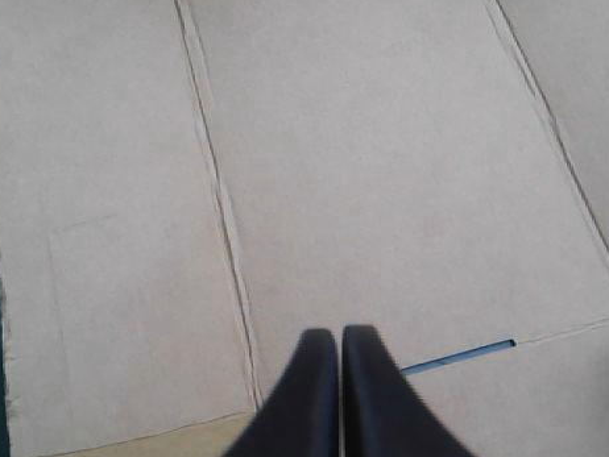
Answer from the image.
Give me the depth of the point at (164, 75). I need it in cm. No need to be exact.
34 cm
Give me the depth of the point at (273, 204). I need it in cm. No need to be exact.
32 cm
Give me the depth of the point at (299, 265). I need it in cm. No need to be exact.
31 cm
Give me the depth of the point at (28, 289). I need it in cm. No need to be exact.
27 cm
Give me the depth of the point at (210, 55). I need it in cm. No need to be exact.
35 cm
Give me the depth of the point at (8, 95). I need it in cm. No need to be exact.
30 cm
